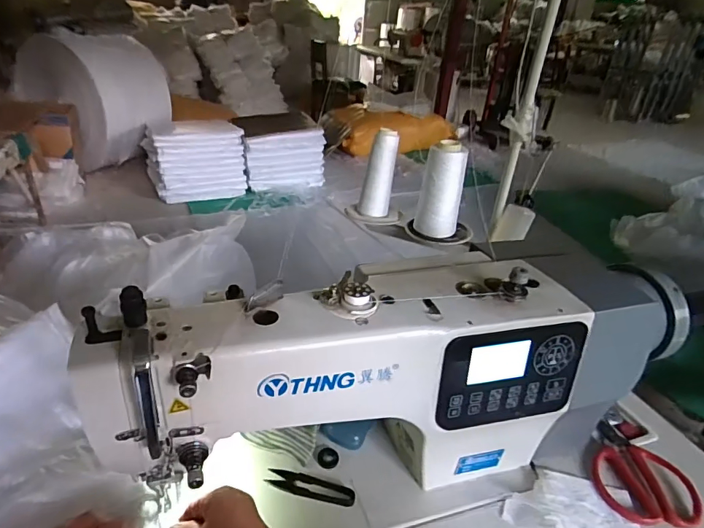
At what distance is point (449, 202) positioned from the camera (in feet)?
2.709

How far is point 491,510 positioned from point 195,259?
1.443m

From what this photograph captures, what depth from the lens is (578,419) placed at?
580mm

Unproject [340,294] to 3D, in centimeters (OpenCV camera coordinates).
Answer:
(-1.2, 2.8, 40.3)

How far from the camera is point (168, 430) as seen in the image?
35.2 centimetres

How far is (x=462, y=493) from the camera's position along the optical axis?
516mm

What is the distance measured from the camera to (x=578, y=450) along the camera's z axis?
0.588m

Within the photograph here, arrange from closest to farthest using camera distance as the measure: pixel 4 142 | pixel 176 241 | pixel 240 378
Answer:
pixel 240 378
pixel 176 241
pixel 4 142

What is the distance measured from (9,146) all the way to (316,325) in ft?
7.994

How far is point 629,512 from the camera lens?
51.1 centimetres

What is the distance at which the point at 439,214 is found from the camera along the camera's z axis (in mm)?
833

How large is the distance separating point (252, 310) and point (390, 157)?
566 millimetres

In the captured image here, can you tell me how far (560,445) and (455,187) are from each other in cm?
43.5

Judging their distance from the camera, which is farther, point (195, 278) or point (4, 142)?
point (4, 142)

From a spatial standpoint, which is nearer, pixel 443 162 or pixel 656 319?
pixel 656 319

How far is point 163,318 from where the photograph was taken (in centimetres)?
36.2

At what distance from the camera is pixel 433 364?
1.338ft

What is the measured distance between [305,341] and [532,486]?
0.338 metres

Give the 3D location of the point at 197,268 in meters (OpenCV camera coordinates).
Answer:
(-0.606, 0.019, 1.697)

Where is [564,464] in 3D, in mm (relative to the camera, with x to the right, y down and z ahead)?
(259, 247, 574)

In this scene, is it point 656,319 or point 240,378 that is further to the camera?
point 656,319

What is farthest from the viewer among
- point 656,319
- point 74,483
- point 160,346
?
point 656,319

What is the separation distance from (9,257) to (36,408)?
1607mm
